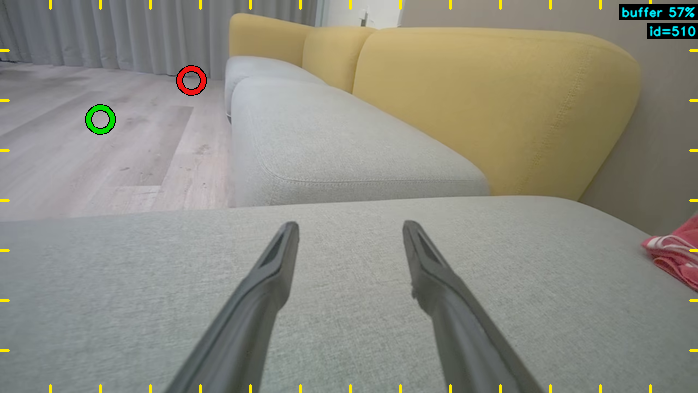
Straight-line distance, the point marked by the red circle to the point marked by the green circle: 154.2 cm.
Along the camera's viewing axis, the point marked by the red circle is 266.1 cm out.
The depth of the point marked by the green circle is 138.4 cm.
